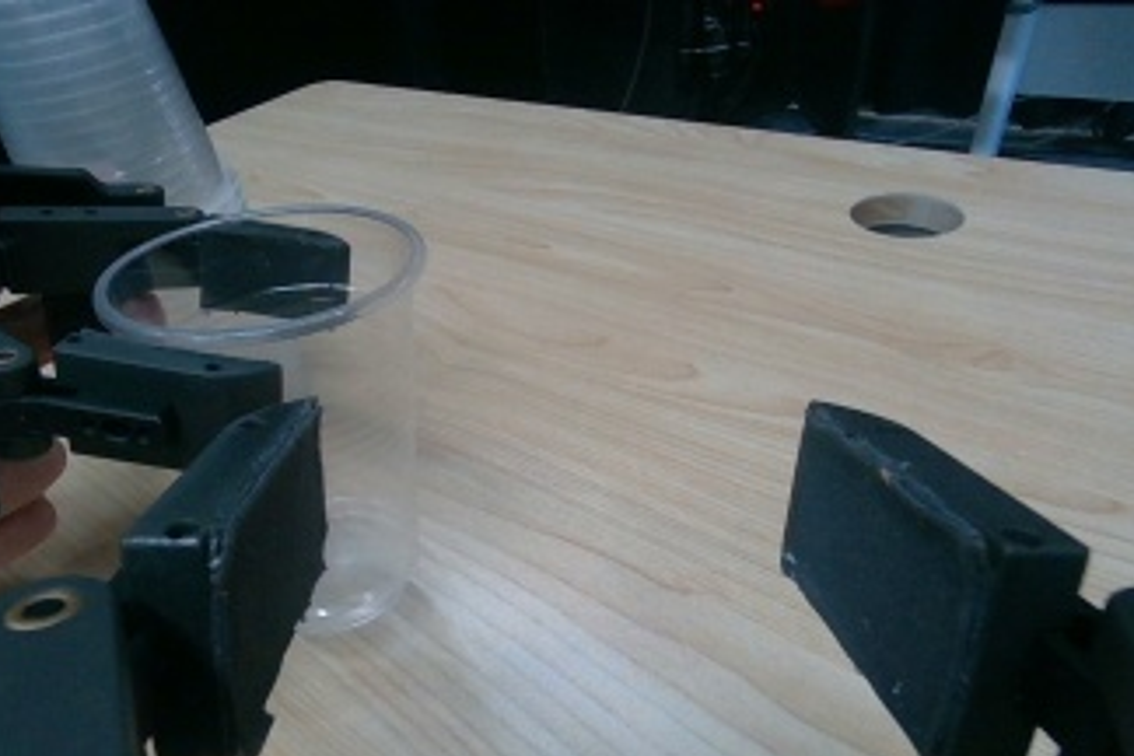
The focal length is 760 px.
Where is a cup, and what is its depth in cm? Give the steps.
Location: (89, 103)
Edge pixels: (10, 147), (172, 64)
Size in pixels = sqrt((172 - 10)**2 + (147 - 64)**2) = 182 px
Physical size ~ 5.5 cm
Distance from the camera = focal length * physical size / size in pixels = 760 * 5.5 / 182 = 23.0 cm
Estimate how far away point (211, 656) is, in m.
0.069
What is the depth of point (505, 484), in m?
0.259
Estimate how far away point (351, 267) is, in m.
0.200
